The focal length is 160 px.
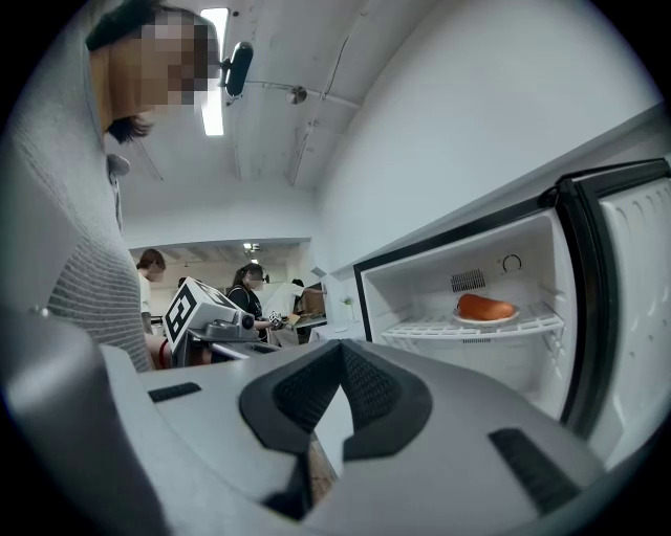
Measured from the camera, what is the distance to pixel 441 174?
758 millimetres

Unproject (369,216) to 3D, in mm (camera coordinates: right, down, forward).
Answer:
(266, -451, 1429)

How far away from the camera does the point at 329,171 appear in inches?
81.42

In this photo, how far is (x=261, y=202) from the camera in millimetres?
2322

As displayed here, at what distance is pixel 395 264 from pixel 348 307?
193.7 centimetres

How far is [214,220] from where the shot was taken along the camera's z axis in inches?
76.93

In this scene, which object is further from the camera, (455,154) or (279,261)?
(279,261)

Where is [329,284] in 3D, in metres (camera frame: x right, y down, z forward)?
(-0.170, 0.299, 2.383)

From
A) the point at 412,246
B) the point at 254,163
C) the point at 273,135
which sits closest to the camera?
the point at 412,246

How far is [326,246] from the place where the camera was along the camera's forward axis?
2329mm

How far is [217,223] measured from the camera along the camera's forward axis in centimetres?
197.0

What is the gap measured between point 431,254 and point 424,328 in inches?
7.18

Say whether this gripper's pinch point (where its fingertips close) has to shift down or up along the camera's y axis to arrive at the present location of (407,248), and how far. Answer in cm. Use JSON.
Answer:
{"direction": "up", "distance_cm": 8.3}

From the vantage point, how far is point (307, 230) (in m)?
2.595

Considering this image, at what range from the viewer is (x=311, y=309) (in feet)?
10.720

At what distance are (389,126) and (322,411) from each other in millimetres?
1608

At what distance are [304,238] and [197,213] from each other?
5.705 ft

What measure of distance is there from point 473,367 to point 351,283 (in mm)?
1756

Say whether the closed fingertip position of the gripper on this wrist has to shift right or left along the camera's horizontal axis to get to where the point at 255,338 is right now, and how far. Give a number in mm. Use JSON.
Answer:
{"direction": "left", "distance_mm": 104}

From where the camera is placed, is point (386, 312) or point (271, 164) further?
point (271, 164)

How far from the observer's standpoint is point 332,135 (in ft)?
5.550

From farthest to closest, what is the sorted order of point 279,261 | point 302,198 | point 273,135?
point 279,261 → point 302,198 → point 273,135

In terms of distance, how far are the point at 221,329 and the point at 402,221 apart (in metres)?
1.181

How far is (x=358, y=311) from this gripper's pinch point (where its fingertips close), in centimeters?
197.3

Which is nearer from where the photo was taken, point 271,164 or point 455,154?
point 455,154

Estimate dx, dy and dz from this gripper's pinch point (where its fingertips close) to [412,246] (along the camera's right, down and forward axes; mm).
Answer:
(139, -86, 172)

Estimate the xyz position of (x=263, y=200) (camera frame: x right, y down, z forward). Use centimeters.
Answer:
(-126.5, -105.1, 234.6)
